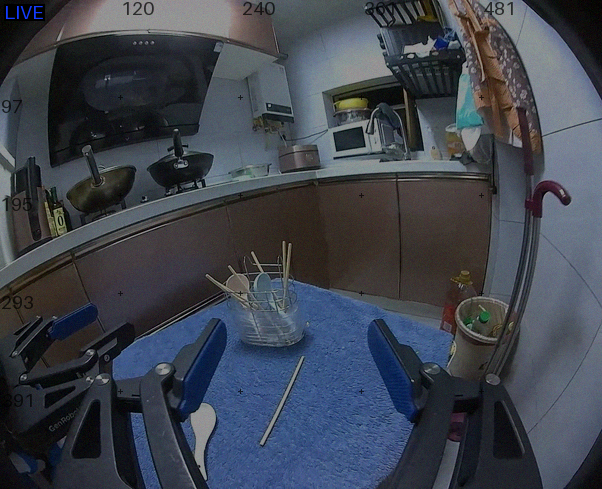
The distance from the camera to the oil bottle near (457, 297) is 81 cm.
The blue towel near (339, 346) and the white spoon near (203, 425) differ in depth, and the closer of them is the white spoon.
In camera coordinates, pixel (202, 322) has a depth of 58 cm.
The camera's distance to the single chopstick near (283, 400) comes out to 32 cm.
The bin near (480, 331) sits 55 cm from the camera.
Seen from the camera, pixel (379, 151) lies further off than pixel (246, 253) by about 47 cm.
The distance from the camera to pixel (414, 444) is 4 cm.
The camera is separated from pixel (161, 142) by 102 cm.
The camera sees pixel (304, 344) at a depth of 45 cm.
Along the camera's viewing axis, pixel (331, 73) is 136 cm out.
